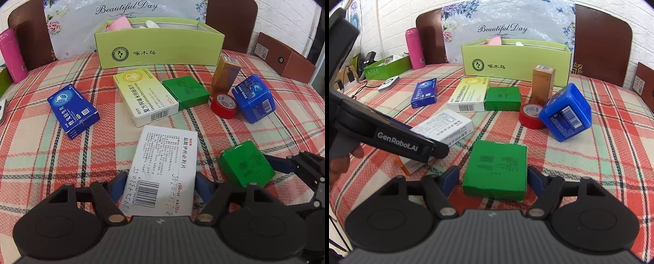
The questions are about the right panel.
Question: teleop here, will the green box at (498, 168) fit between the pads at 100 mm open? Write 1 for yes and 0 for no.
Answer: 1

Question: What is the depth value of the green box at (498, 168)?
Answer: 130 mm

